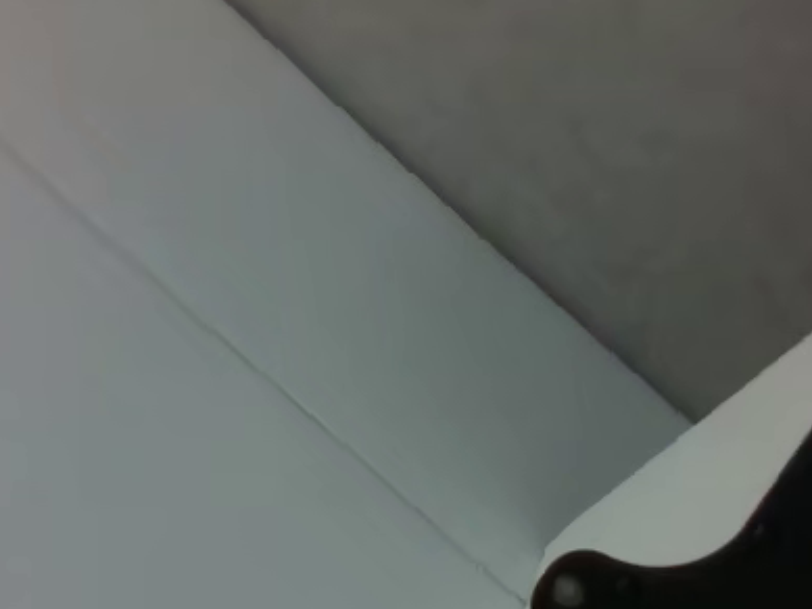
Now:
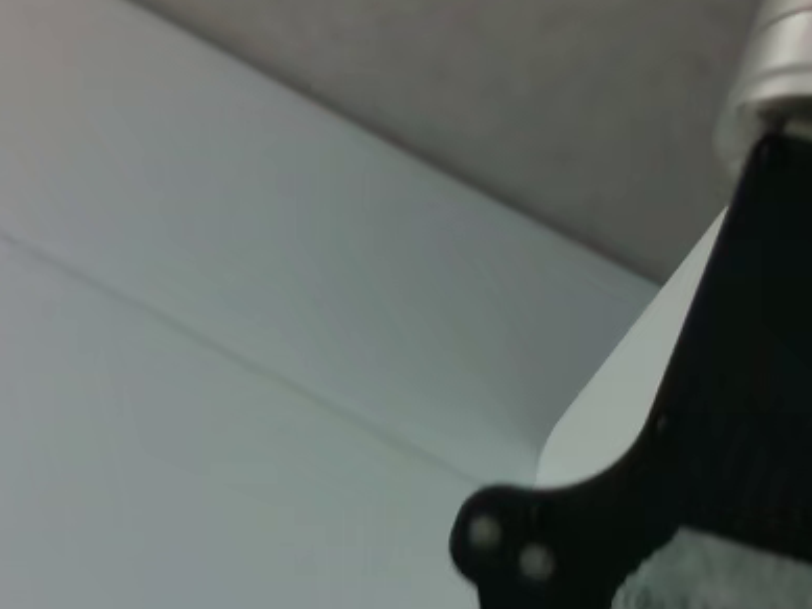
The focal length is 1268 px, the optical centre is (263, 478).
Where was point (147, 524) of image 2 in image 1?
[149, 522]
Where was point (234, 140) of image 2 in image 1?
[315, 176]
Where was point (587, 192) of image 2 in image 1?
[641, 312]
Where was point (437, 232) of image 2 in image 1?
[488, 313]
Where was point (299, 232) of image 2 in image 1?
[357, 279]
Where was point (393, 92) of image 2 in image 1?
[477, 170]
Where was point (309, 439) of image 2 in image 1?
[325, 480]
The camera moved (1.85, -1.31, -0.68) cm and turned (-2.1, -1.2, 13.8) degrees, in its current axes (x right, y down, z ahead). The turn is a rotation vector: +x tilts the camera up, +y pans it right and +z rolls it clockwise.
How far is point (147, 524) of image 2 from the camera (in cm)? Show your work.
In image 1: (149, 522)
Lens distortion: small
Without the rotation = (149, 522) rotated by (2.1, 1.2, -13.8) degrees = (184, 499)
Shift in x = 184 − 147 = 37 px
Pixels from centre = 184 − 263 = -79 px
Depth = (focal length × move right − pixels from centre × move ahead) ÷ shift = (1268 × 1.85 − (-79) × (-0.68)) ÷ 37 = (2345.8 − 53.72) ÷ 37 = 2292.08 ÷ 37 = 61.9 cm
